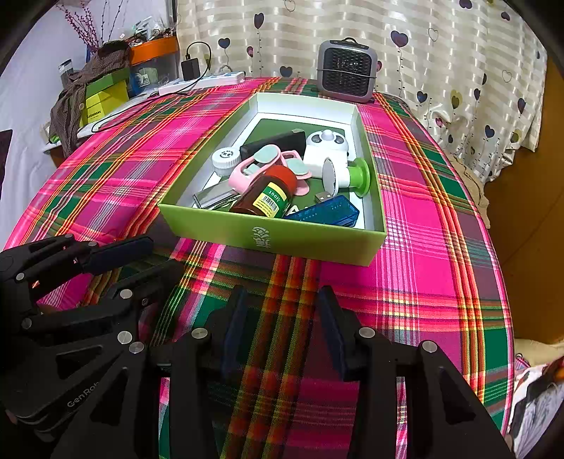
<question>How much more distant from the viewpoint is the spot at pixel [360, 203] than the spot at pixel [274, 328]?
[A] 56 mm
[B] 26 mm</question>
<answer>A</answer>
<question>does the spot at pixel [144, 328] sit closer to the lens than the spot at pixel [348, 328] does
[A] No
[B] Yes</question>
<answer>A</answer>
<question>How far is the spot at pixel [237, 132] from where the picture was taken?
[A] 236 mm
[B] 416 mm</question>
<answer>A</answer>
